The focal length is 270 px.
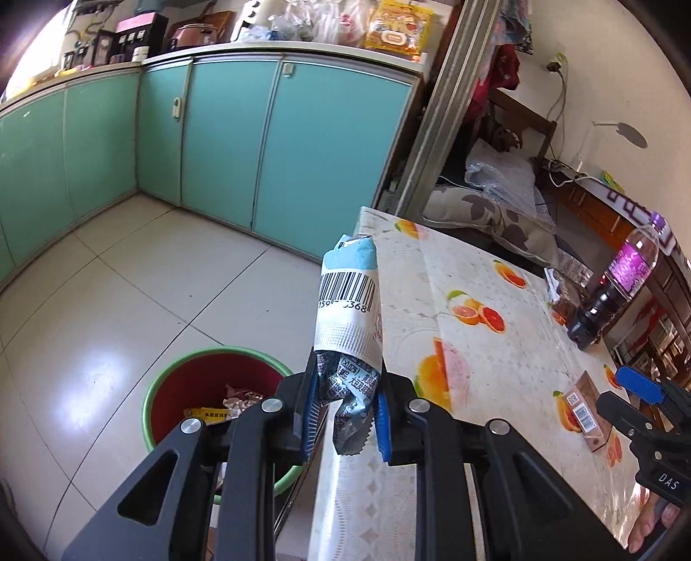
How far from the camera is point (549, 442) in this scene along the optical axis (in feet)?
0.514

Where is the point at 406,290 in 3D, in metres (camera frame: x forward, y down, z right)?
(0.258, 0.000, 0.060)

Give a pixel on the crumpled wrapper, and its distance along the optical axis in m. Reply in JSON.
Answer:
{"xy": [349, 327], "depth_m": 0.088}

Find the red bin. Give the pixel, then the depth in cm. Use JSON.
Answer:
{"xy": [215, 388], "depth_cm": 41.7}

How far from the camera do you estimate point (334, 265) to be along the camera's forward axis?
105 mm

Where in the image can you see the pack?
(584, 409)

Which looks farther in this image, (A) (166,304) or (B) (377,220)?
(A) (166,304)

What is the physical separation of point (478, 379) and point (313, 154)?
763 millimetres

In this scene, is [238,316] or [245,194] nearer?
[238,316]

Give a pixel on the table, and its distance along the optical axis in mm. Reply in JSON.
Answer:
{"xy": [475, 353], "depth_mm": 218}

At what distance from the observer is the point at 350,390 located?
8.5 centimetres

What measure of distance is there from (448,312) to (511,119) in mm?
1141

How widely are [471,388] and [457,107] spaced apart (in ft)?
1.550

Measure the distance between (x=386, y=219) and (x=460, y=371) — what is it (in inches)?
9.50

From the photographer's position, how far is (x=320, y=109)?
0.644 metres

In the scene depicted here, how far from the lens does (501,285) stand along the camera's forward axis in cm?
33.8

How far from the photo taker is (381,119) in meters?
0.619

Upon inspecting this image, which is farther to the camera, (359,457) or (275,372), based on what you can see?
(275,372)

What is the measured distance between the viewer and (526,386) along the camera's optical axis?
20.3 centimetres

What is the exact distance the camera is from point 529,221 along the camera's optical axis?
2.043 ft

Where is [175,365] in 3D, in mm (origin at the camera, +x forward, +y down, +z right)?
(325, 112, -253)
